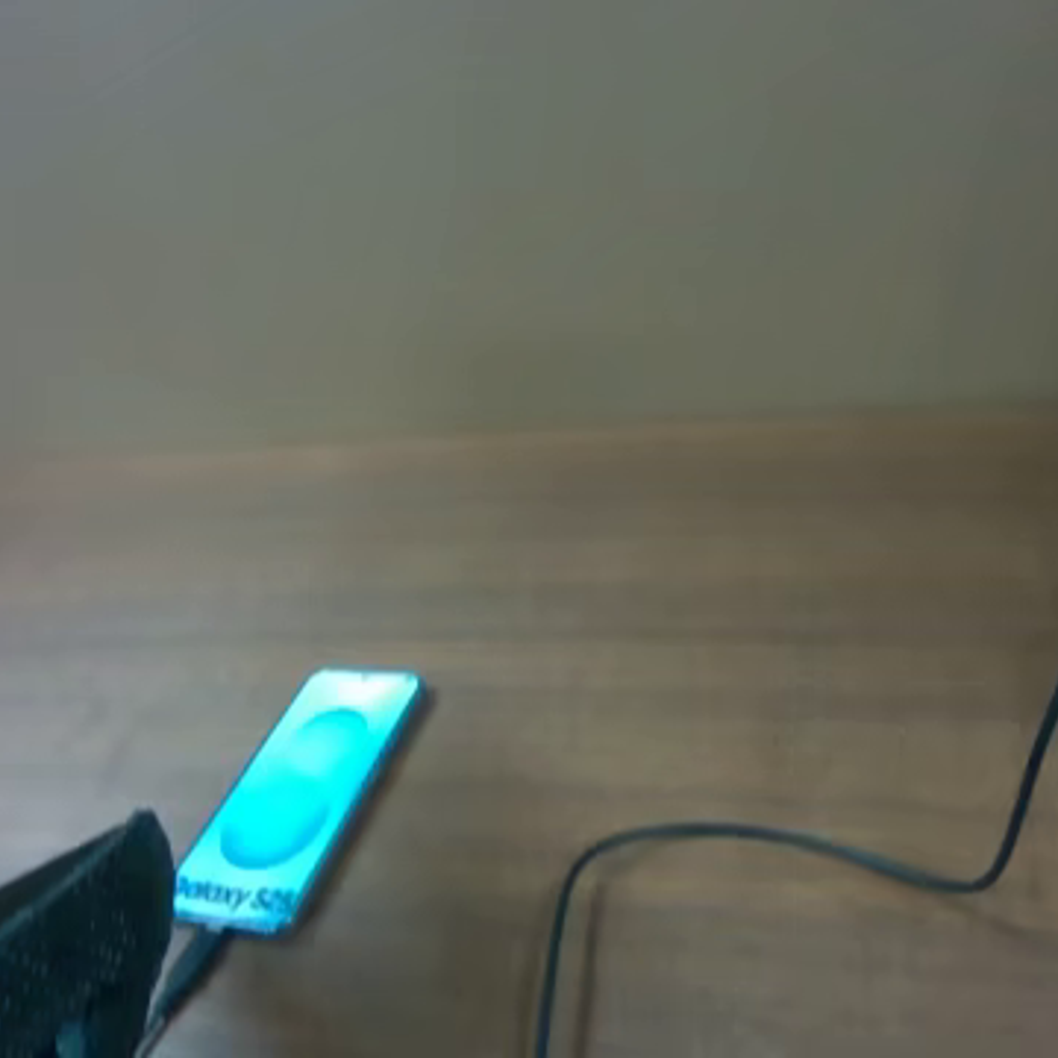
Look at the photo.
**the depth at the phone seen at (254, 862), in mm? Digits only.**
410

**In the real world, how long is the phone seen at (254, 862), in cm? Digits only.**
14

